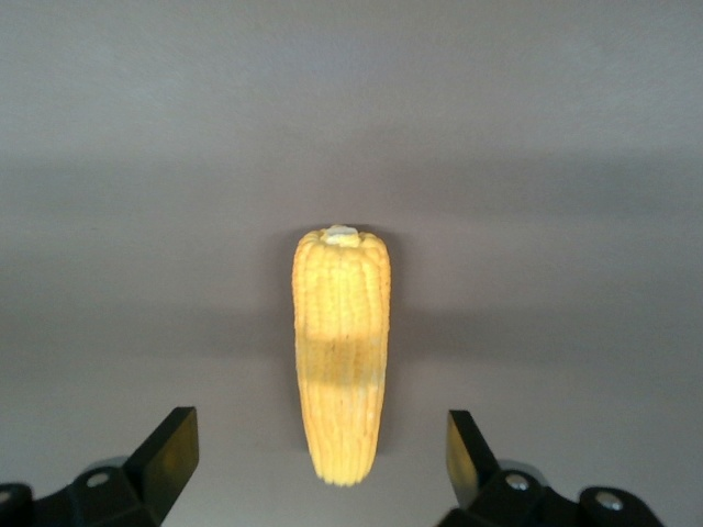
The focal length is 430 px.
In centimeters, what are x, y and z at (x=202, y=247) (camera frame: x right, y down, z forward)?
(-8.8, -1.0, 24.6)

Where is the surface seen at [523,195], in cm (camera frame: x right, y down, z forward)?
(8.9, -3.7, 22.4)

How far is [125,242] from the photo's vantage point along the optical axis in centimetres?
24.8

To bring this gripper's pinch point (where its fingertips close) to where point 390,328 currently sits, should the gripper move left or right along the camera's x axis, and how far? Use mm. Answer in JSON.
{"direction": "right", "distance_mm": 32}

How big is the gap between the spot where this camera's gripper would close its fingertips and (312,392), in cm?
6.1

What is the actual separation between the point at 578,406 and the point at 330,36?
10.10 inches

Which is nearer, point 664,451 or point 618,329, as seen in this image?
point 618,329

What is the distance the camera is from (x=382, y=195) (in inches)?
9.04

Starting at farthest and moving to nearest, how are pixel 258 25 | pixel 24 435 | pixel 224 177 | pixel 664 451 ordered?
pixel 24 435, pixel 664 451, pixel 224 177, pixel 258 25

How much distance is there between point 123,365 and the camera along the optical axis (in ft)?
0.904

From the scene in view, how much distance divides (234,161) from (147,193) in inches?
2.15

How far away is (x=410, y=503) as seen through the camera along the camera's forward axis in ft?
0.970

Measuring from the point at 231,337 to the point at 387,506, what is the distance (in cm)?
16.4

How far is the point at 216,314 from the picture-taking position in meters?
0.259

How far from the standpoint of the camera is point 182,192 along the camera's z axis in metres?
0.237

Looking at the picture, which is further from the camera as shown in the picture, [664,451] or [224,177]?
[664,451]

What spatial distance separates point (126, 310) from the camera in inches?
10.34

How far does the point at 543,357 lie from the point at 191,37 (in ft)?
0.857

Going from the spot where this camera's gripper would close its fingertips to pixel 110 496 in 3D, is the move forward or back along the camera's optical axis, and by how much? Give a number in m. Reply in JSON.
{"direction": "back", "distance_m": 0.065}

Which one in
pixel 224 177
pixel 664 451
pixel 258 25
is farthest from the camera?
pixel 664 451

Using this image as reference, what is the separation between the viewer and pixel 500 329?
249 mm

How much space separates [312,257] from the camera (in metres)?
0.202

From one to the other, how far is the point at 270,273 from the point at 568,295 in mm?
171

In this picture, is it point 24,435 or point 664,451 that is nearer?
point 664,451

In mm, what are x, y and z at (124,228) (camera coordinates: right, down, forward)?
(-134, -21, 246)

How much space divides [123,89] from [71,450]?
253mm

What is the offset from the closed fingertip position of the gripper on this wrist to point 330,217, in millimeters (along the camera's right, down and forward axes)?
(-3, -86, 72)
